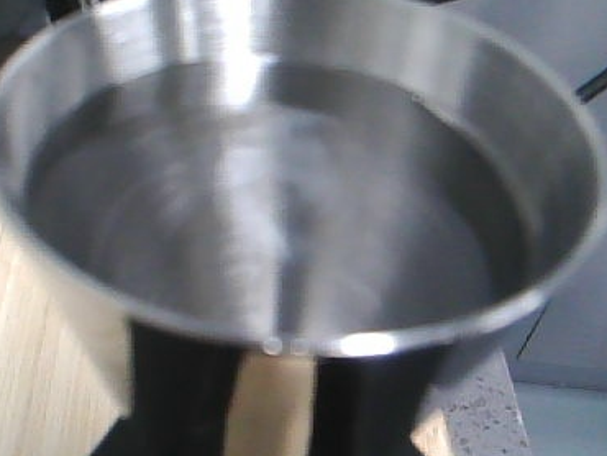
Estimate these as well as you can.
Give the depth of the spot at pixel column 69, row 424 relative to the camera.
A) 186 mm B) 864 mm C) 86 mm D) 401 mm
A) 186 mm
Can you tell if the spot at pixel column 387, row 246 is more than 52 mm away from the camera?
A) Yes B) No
A) Yes
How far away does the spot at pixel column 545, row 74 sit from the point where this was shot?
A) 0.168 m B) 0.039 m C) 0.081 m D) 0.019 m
C) 0.081 m
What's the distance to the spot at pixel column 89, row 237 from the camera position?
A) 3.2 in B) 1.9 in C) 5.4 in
A) 3.2 in
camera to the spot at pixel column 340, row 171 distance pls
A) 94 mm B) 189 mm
A) 94 mm
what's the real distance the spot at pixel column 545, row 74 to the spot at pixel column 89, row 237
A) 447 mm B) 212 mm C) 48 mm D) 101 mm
C) 48 mm
